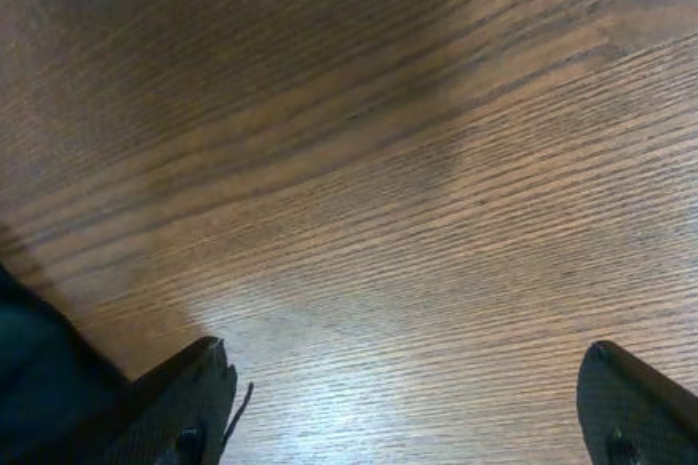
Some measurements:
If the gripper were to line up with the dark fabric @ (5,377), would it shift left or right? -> left
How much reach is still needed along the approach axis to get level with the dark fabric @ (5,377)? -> 9.4 cm
